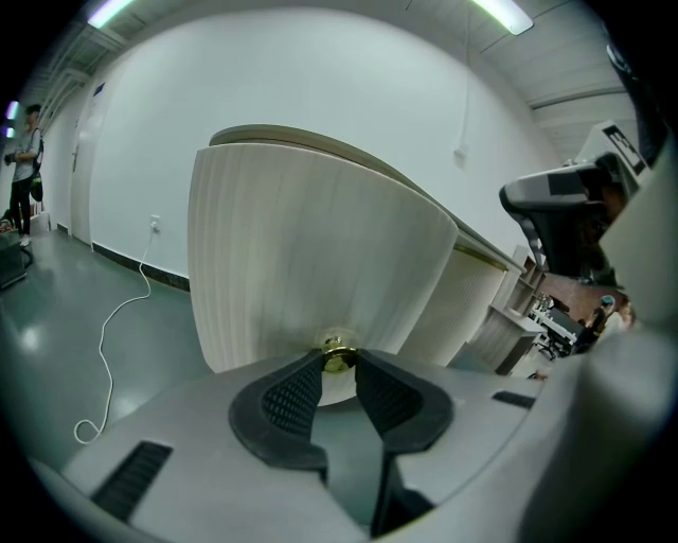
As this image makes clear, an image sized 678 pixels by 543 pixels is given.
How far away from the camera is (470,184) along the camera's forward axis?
787mm

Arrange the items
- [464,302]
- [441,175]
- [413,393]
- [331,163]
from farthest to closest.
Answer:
[441,175] → [464,302] → [331,163] → [413,393]

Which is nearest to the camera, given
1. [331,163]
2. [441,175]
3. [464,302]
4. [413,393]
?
[413,393]

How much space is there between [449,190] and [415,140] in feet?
1.17

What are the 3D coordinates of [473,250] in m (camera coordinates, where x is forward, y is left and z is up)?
(0.493, -0.504, 0.079)

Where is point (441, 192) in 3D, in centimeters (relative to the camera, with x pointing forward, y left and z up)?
(79.7, -61.1, 47.2)

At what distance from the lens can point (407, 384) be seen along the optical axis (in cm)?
6.3

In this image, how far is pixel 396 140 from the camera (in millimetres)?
685

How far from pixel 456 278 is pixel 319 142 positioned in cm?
67.4

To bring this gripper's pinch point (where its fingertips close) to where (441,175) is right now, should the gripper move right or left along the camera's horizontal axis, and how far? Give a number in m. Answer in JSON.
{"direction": "right", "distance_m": 0.598}

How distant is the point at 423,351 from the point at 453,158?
1.11 meters

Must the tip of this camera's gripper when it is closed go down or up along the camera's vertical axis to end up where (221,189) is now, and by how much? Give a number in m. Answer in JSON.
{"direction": "up", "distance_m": 0.107}

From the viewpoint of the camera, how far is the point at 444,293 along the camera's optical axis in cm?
61.2

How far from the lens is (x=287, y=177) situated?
0.08 meters

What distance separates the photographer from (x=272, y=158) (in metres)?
0.08

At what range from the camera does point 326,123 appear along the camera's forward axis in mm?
633

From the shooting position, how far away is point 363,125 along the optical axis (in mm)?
649

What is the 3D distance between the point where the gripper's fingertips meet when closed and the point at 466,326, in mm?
735

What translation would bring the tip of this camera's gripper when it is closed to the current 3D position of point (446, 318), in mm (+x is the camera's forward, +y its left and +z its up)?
(495, -463, -151)

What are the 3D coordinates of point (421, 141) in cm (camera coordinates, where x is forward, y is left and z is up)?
(69.0, -46.3, 73.1)

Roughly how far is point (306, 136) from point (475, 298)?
2.472 feet

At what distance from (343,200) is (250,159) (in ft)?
0.21

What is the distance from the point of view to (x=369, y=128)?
0.66 metres

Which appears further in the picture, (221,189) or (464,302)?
(464,302)

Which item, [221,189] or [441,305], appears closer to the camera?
[221,189]

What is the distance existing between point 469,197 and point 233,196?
4.138ft
